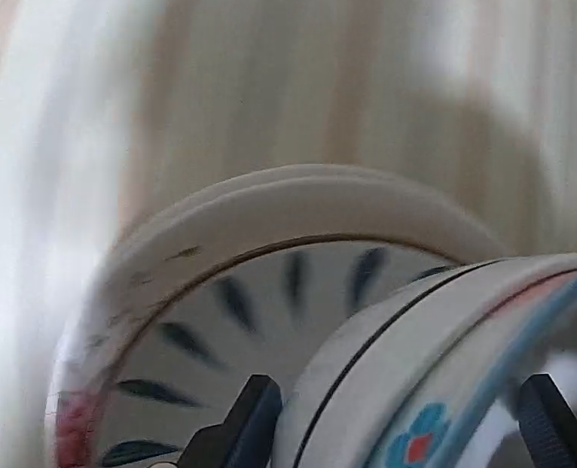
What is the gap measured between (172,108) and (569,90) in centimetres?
21.6

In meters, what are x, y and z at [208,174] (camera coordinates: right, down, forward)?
(-0.035, -0.025, 0.193)

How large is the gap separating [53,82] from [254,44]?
9.2cm

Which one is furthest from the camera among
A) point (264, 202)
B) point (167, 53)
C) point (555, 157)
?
point (555, 157)

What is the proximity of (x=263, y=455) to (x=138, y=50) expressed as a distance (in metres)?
0.17

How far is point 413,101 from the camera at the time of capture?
20.7 cm

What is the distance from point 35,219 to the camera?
0.583 ft

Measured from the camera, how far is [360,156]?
0.20 metres

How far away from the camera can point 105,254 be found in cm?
18.4

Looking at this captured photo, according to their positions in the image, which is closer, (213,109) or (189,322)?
(189,322)

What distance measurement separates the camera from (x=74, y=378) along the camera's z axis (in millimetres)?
154

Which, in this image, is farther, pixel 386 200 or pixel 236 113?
pixel 236 113

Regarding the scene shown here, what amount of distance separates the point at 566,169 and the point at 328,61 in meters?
0.15

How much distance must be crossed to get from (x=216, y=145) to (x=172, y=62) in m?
0.04

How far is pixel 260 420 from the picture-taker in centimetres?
10.6

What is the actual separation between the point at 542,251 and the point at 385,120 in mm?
113

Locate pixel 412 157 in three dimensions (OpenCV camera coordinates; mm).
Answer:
(57, -36, 208)

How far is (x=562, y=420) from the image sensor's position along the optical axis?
8.5 cm

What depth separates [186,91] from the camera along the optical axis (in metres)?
0.19

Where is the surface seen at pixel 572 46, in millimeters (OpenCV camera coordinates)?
(164, -119, 224)

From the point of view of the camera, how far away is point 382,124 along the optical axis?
0.673ft

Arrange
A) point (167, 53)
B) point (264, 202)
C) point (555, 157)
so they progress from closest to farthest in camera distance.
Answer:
point (264, 202)
point (167, 53)
point (555, 157)

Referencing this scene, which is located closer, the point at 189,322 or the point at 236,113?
the point at 189,322
